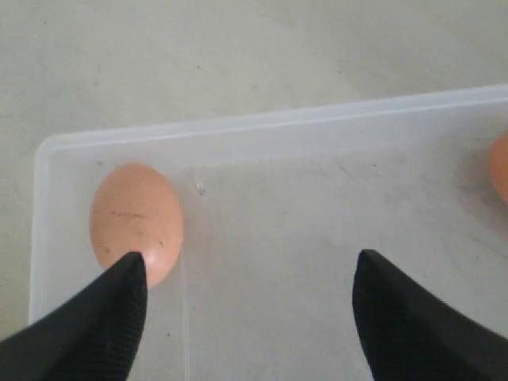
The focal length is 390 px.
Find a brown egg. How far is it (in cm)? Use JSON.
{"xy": [136, 212], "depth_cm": 17.0}
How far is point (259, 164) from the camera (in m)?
0.213
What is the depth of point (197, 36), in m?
0.233
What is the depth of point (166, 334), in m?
0.203
